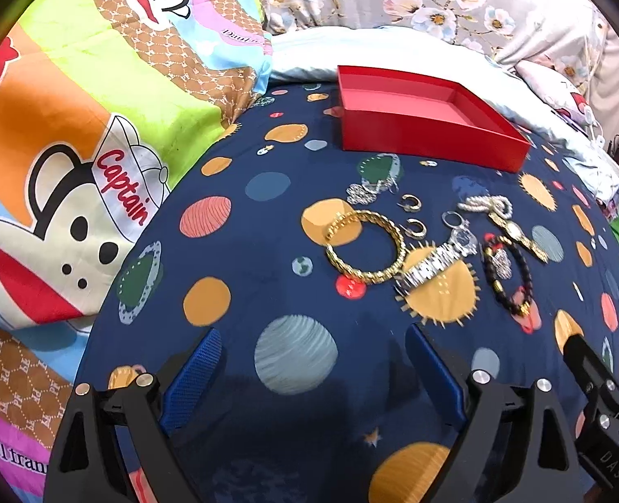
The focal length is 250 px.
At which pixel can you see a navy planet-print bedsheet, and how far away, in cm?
(269,234), 18.5 cm

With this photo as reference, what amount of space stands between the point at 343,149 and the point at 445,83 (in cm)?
31.2

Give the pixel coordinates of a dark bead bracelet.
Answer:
(507, 271)

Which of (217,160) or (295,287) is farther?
(217,160)

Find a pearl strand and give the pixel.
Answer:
[485,205]

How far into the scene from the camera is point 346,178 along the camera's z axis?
221 mm

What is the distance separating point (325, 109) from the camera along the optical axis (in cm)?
32.6

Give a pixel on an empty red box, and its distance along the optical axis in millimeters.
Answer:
[426,112], 326 millimeters

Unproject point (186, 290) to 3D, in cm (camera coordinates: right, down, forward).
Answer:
(-8.5, 2.7, 15.8)

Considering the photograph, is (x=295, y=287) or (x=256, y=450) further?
(x=295, y=287)

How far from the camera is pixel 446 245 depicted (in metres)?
0.173

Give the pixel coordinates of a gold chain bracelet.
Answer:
[366, 245]

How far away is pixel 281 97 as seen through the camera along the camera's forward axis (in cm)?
37.5

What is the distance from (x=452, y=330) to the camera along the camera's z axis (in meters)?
0.135

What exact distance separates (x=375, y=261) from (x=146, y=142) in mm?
233

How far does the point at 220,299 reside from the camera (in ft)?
0.505

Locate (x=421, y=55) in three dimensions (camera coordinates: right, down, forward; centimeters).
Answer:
(34.7, -61.5, 55.1)

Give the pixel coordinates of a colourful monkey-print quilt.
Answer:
(86, 153)

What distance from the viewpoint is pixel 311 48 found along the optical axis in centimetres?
49.5

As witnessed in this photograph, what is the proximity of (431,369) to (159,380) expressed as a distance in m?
0.101

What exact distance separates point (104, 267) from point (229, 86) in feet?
1.053

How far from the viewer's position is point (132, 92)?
0.575 ft

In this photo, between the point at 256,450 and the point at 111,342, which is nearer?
the point at 256,450
